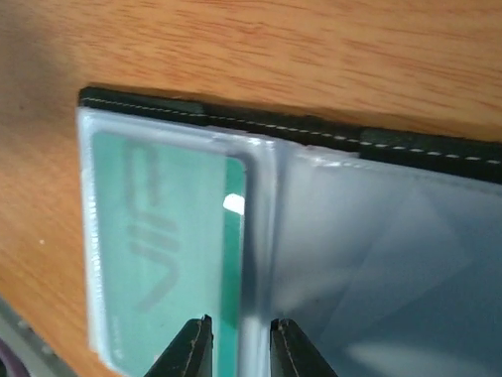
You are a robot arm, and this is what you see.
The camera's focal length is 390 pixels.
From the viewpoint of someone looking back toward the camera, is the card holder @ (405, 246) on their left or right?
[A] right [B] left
[B] left

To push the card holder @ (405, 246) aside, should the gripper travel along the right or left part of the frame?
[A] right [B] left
[A] right

